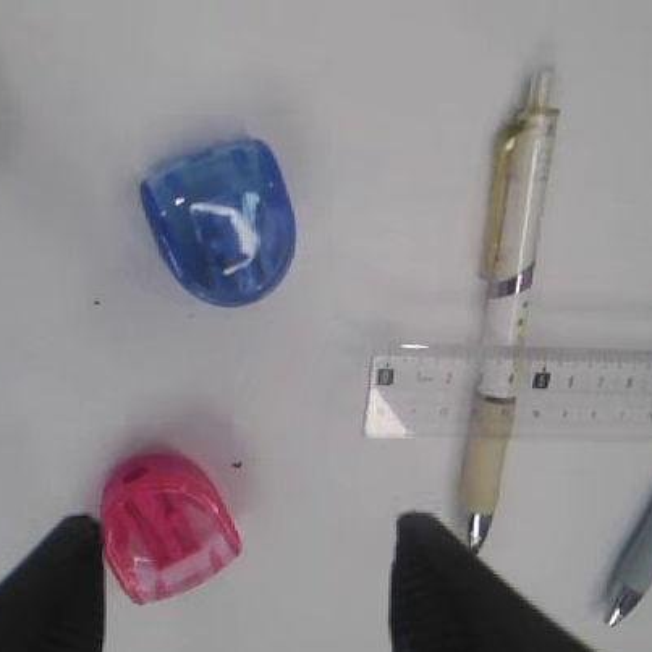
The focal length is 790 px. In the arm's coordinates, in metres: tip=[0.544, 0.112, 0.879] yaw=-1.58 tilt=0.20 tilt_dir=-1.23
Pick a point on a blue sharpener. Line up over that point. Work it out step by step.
Blue sharpener: pixel (222, 219)
Going straight down, the gripper lands at: (171, 355)
Offset right in the image ≈ 0.013 m
Offset up in the image ≈ 0.041 m
Image right, in the arm's axes = (cos(yaw), sin(yaw)) = (cos(-1.58), sin(-1.58)) = (-0.009, -1.000)
Image up, in the arm's axes = (-sin(yaw), cos(yaw)) = (1.000, -0.009)
Move = offset right · image right + offset up · image up = 0.013 · (-0.009, -1.000) + 0.041 · (1.000, -0.009) = (0.041, -0.013) m
Target = tip + move = (0.544, 0.112) + (0.041, -0.013) = (0.585, 0.099) m
Distance to move = √(0.041² + (-0.013)²) = 0.043 m
Lined up before moving (within 0.02 m)? 0.043 ≥ 0.02, so no
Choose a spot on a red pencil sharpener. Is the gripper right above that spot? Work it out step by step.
Red pencil sharpener: pixel (170, 528)
Going straight down, the gripper lands at: (171, 355)
Offset right in the image ≈ -0.003 m
Offset up in the image ≈ -0.046 m
Image right, in the arm's axes = (cos(yaw), sin(yaw)) = (cos(-1.58), sin(-1.58)) = (-0.009, -1.000)
Image up, in the arm's axes = (-sin(yaw), cos(yaw)) = (1.000, -0.009)
Move = offset right · image right + offset up · image up = -0.003 · (-0.009, -1.000) + (-0.046) · (1.000, -0.009) = (-0.046, 0.003) m
Target = tip + move = (0.544, 0.112) + (-0.046, 0.003) = (0.498, 0.115) m
Distance to move = √((-0.046)² + 0.003²) = 0.046 m
Lined up (within 0.02 m)? 0.046 ≥ 0.02, so no
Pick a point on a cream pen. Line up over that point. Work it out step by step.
Cream pen: pixel (502, 290)
Going straight down, the gripper lands at: (171, 355)
Offset right in the image ≈ 0.097 m
Offset up in the image ≈ 0.018 m
Image right, in the arm's axes = (cos(yaw), sin(yaw)) = (cos(-1.58), sin(-1.58)) = (-0.009, -1.000)
Image up, in the arm's axes = (-sin(yaw), cos(yaw)) = (1.000, -0.009)
Move = offset right · image right + offset up · image up = 0.097 · (-0.009, -1.000) + 0.018 · (1.000, -0.009) = (0.017, -0.097) m
Target = tip + move = (0.544, 0.112) + (0.017, -0.097) = (0.561, 0.015) m
Distance to move = √(0.017² + (-0.097)²) = 0.098 m
Lined up before moving (within 0.02 m)? 0.098 ≥ 0.02, so no
